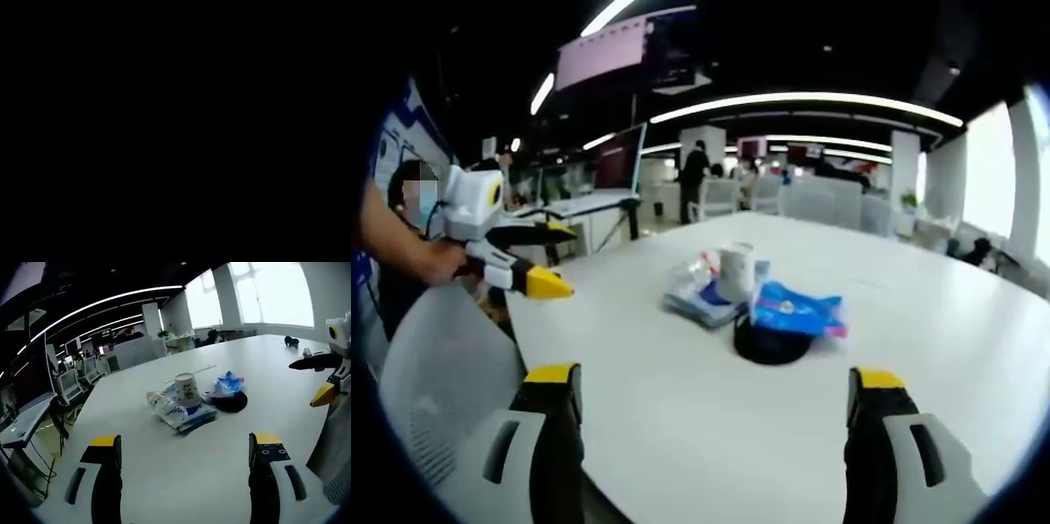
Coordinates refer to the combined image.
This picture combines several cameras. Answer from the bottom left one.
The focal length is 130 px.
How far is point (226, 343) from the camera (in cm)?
122.2
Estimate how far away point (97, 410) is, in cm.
45.2
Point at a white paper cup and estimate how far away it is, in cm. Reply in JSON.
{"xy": [186, 391], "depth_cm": 33.2}
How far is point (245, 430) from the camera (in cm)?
24.1
